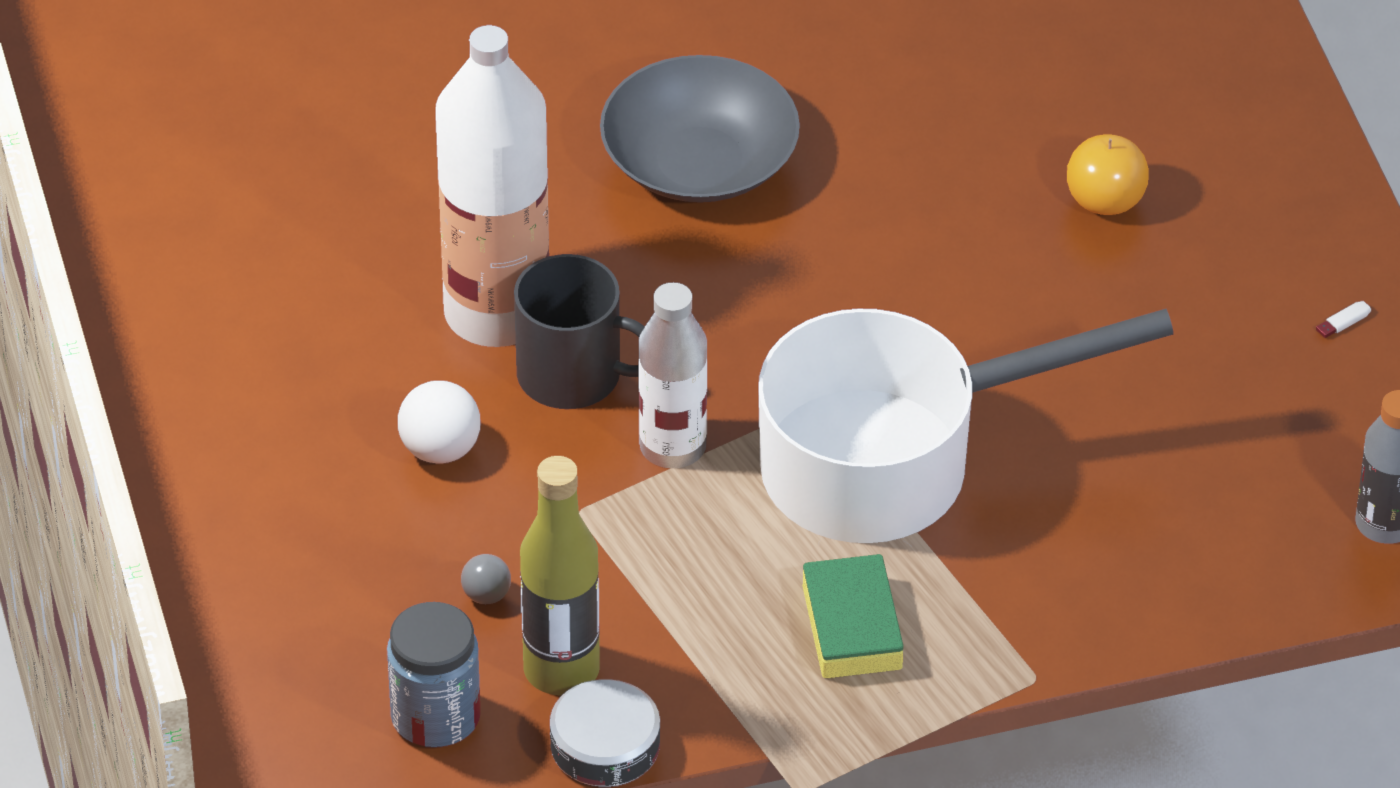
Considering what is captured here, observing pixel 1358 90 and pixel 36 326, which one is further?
pixel 1358 90

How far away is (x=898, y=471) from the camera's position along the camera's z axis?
4843mm

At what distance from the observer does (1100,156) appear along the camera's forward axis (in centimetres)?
511.1

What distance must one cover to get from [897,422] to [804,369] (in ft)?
0.291

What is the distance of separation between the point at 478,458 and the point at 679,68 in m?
0.445

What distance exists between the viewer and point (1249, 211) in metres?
5.155

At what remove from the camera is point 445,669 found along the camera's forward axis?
4693mm

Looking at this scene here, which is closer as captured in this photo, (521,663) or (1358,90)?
(521,663)

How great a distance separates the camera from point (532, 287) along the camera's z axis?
196.69 inches

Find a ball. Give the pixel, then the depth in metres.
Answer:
(486, 579), 4.832 metres

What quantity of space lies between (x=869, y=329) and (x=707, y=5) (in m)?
0.478

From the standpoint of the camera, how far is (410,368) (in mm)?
5031

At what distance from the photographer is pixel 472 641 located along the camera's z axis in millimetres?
4704

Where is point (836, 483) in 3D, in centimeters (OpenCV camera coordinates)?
(10.8, 7.1, 485.4)

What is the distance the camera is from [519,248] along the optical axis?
4969mm

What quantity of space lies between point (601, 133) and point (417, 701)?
0.645 m

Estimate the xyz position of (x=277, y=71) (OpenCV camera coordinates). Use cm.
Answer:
(-36.3, -27.7, 526.4)

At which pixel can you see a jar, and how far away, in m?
(433,674), 4.695 m
